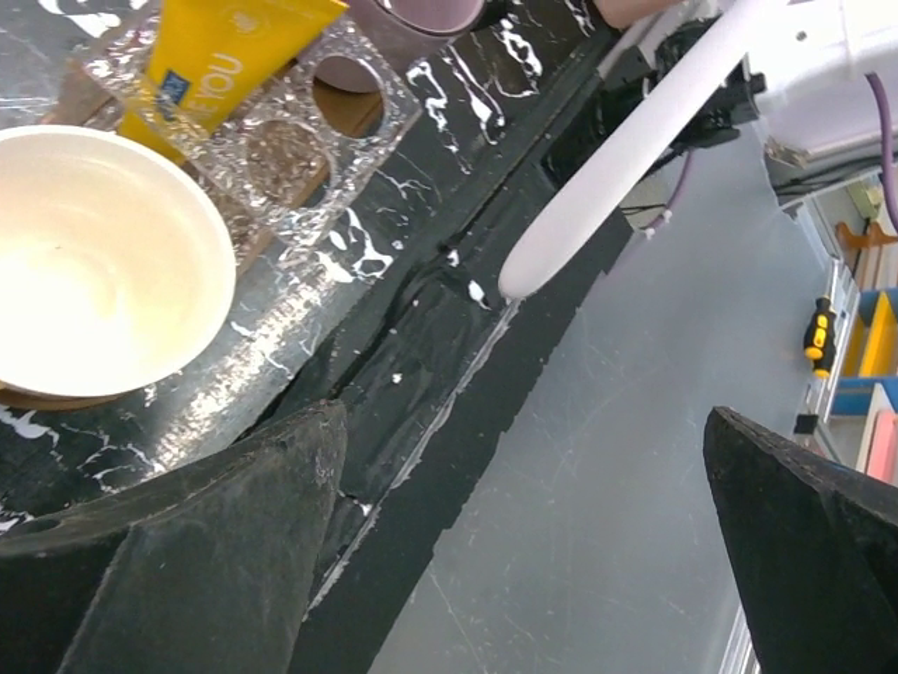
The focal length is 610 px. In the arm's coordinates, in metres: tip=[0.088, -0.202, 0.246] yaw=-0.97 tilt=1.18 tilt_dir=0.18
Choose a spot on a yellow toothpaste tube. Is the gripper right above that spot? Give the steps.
Yellow toothpaste tube: at (229, 42)
Where the gripper would land: (214, 417)
Error right in the picture ~ -0.048 m, ignoring height (the point only appears right of the landing spot because of the viewpoint)
Error up in the picture ~ 0.119 m
Picture right, in the arm's axes = (cos(yaw), sin(yaw)) = (cos(-0.97), sin(-0.97)) = (0.565, -0.825)
Picture up, in the arm's axes = (-sin(yaw), cos(yaw)) = (0.825, 0.565)
Move = error right * picture right + error up * picture up = -0.048 * (0.565, -0.825) + 0.119 * (0.825, 0.565) = (0.071, 0.107) m
New position = tip + move = (0.088, -0.202) + (0.071, 0.107) = (0.159, -0.095) m
Distance to move = sqrt(0.071**2 + 0.107**2) = 0.128 m
Lined up (within 0.02 m)? 0.128 >= 0.02, so no
